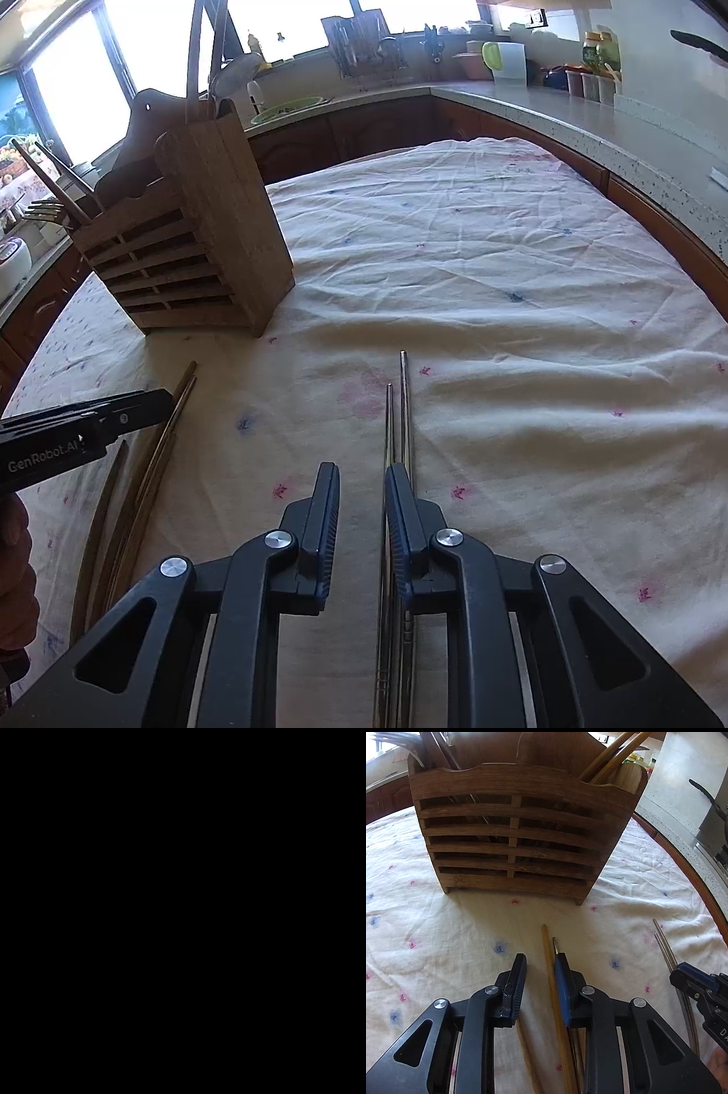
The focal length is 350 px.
Along the camera's depth axis, how much farther is the surface at (522, 261) than the surface at (559, 602)? 15.6 centimeters.
distance camera the metal chopsticks at pixel (404, 414) 14.9 centimeters.
Which of the surface at (361, 591) and the surface at (340, 341) is at the greater distance from the camera? The surface at (340, 341).
The surface at (276, 207) vs the surface at (219, 577): is the first one nearer the camera? No.
Find the depth of the surface at (215, 347). 21.6 centimeters.
The metal chopsticks at pixel (404, 414) and the surface at (276, 207): distance? 31.5 centimeters.
